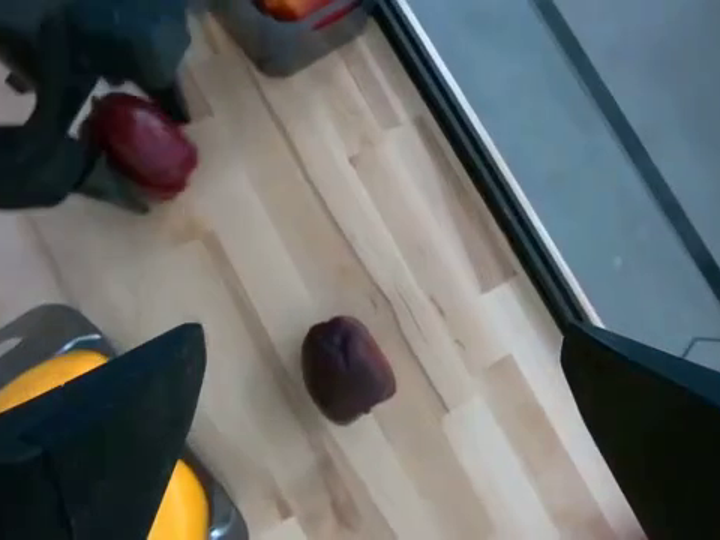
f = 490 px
Of the point at column 335, row 224 and the point at column 656, row 488, the more remote from the camera is the point at column 335, row 224.
The z-distance from the camera to the point at column 87, row 465 is 2.6 inches.
The z-distance from the camera to the point at column 606, row 62 is 63.9 inches.
Between the point at column 306, row 68 and the point at column 41, row 111, the object deeper in the scene is the point at column 306, row 68.
The distance of the point at column 306, row 68 from the point at column 360, row 113 is about 2.6 inches.
